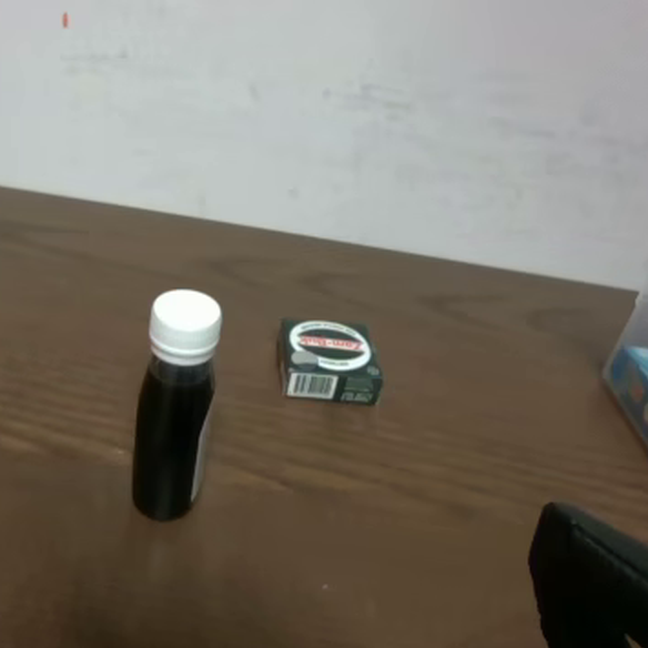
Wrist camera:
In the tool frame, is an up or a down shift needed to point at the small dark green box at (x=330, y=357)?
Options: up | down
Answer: down
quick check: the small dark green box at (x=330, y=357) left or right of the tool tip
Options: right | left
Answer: right
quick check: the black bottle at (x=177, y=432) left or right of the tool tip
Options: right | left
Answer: left
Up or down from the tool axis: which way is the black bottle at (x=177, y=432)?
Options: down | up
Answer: down
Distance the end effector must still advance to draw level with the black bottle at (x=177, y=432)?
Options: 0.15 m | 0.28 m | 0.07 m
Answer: 0.15 m
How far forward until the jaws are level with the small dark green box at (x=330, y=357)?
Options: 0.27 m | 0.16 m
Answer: 0.27 m
